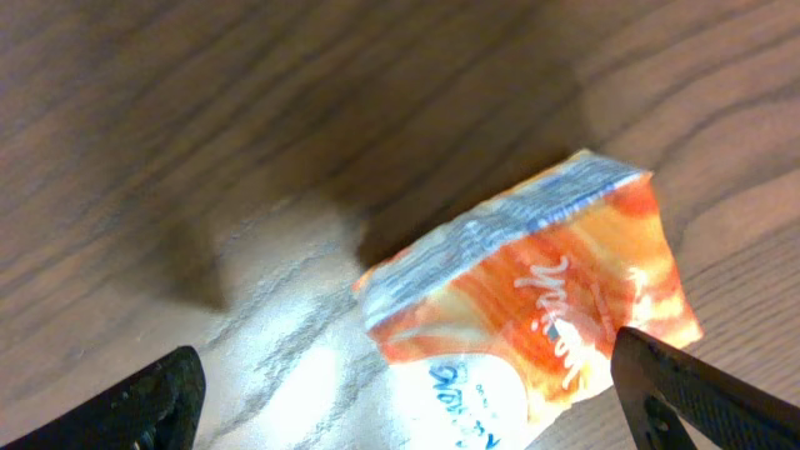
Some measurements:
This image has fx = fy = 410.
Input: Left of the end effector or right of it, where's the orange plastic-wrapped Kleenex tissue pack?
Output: Right.
